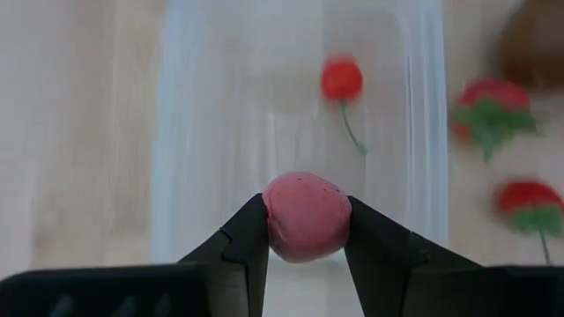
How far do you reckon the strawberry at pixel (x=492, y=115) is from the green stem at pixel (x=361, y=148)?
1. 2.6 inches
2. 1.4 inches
1. 2.6 inches
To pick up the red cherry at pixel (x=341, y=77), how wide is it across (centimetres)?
2.2 centimetres
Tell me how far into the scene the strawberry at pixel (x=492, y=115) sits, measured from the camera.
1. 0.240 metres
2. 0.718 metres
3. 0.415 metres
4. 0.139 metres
4. 0.139 metres
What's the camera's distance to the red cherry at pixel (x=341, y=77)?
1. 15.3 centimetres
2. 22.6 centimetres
1. 15.3 centimetres
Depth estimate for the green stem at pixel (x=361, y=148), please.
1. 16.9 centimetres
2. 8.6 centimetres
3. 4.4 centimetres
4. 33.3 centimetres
1. 16.9 centimetres
